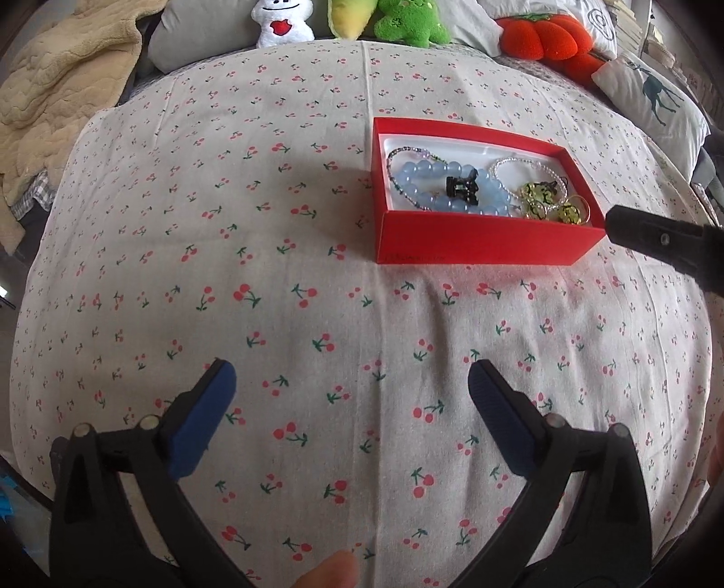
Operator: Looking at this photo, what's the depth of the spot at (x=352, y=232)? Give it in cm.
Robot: 19.5 cm
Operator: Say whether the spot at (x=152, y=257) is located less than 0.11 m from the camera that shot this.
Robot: Nope
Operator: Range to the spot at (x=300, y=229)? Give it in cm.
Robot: 19.2 cm
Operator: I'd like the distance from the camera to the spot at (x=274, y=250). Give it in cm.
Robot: 18.2 cm
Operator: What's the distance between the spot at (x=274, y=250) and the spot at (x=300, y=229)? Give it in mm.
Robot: 25 mm
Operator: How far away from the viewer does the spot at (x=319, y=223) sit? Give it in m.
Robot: 0.195 m
